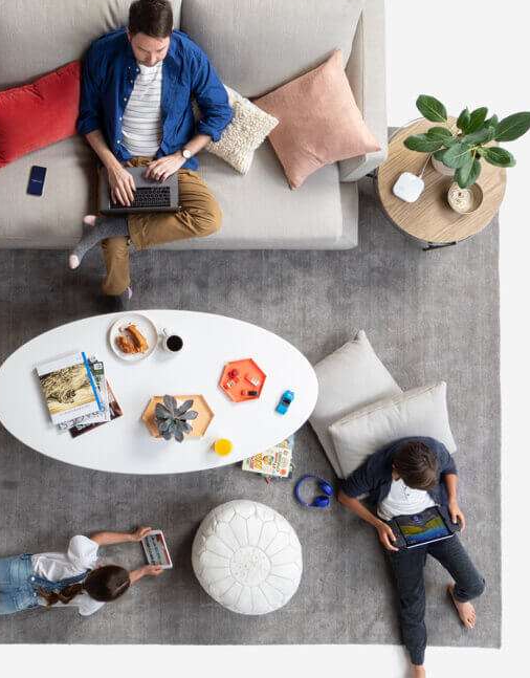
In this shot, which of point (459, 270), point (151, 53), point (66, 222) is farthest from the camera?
point (459, 270)

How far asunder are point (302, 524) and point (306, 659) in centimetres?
59

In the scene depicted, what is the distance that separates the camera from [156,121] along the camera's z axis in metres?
2.59

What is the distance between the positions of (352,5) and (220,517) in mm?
2079

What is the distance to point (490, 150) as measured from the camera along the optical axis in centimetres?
256

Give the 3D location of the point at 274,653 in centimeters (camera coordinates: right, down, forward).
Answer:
(4, 139, 299)

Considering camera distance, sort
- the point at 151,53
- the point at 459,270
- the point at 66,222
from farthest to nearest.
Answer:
1. the point at 459,270
2. the point at 66,222
3. the point at 151,53

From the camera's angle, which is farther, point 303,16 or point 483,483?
point 483,483

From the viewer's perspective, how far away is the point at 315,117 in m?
2.60

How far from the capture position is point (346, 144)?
102 inches

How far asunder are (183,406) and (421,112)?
4.75 ft

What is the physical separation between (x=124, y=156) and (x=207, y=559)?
5.41 feet

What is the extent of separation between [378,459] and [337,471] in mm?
230

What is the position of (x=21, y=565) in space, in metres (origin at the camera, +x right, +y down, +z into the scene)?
(-1.01, 0.94, 2.77)

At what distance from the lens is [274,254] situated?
3084 millimetres

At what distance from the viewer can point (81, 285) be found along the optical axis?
3018mm

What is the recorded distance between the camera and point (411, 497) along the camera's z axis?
2.79 m

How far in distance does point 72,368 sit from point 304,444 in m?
1.11

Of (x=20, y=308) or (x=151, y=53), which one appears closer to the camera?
(x=151, y=53)

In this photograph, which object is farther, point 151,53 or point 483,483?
point 483,483

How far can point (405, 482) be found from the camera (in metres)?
2.63

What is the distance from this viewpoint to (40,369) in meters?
2.46

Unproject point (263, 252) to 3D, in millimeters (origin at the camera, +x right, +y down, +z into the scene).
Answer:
(-7, -404, 3088)
